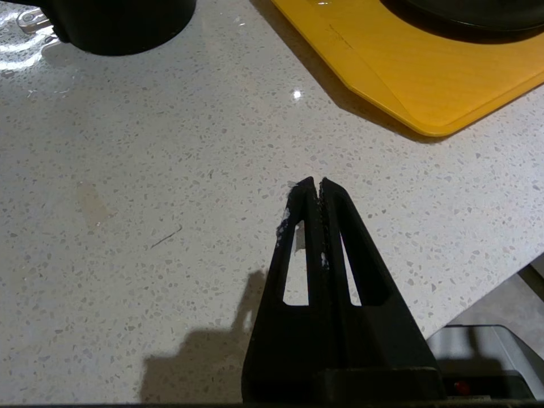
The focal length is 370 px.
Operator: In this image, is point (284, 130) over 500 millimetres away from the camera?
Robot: Nope
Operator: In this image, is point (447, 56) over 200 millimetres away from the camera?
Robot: Yep
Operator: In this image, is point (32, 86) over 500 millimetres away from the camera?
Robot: Nope
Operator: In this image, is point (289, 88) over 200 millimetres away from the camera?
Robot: Yep
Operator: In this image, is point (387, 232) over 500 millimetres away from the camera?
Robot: Nope
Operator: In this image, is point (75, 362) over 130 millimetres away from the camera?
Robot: Yep
